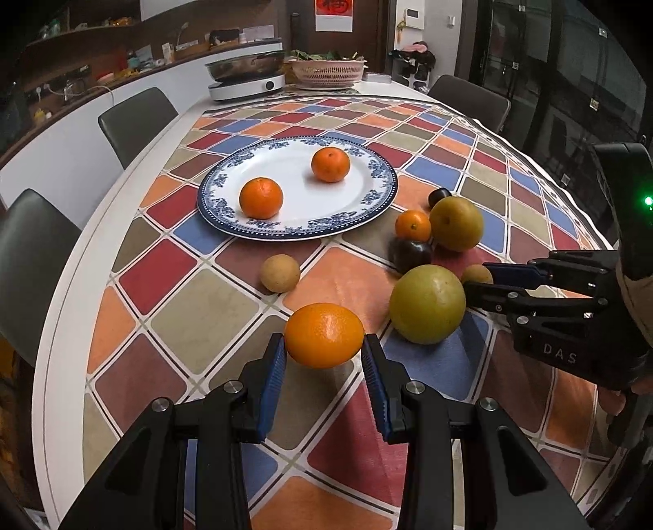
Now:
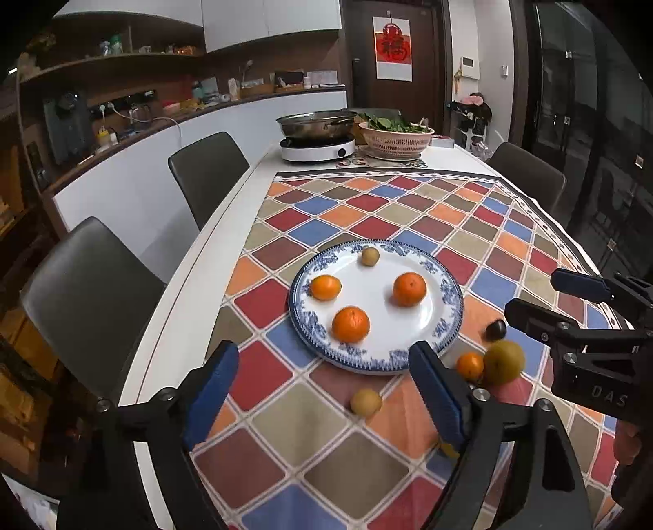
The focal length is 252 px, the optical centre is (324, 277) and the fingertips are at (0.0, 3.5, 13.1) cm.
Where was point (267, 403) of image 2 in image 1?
[168, 299]
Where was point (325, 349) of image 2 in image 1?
[231, 225]
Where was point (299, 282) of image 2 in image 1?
[211, 177]
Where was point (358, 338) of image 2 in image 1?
[268, 209]
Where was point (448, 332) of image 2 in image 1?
[380, 199]
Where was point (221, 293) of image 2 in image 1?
[135, 208]
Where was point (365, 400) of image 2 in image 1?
[276, 265]
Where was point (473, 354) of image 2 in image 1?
[415, 213]
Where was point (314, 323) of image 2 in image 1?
[222, 207]
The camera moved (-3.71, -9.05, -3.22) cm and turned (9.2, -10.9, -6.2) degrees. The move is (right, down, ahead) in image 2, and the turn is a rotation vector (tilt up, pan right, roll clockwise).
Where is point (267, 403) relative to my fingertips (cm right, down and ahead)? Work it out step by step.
Same point in image 1: (168, 299)
Lens distortion: too large to triangulate
Depth: about 22.2 cm
Right of the camera: about -5.5 cm
Down from the camera: about 12.5 cm
Offset = (right, down, depth) - fingertips = (-5.5, 12.5, 22.2) - (0.0, 3.5, 13.1) = (-5.5, 9.0, 9.1) cm
If I closed now, would that point be between the fingertips? no
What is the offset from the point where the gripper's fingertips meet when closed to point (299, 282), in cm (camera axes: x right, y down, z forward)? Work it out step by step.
Same point in image 1: (211, 177)
Lens distortion: too large to triangulate
Depth: about 32.5 cm
Right of the camera = (x - centre x) * depth / focal length = (299 - 324) * 32.5 / 252 = -3.2 cm
Down from the camera = (y - centre y) * depth / focal length = (282 - 277) * 32.5 / 252 = 0.6 cm
Offset = (right, down, depth) - fingertips = (-3.2, 0.6, 32.5) - (0.0, 3.5, 13.1) = (-3.2, -2.9, 19.4) cm
If I closed now, would that point be between the fingertips? no
